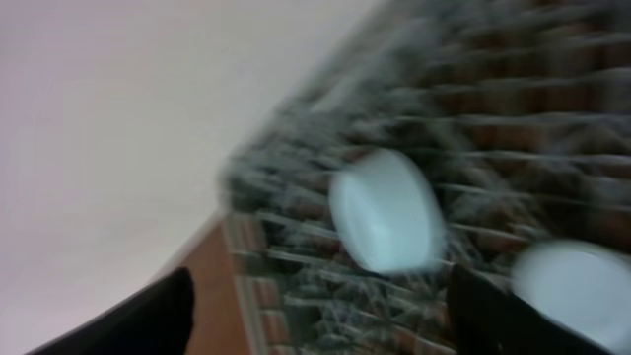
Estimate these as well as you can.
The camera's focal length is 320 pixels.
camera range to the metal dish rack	0.305 metres.
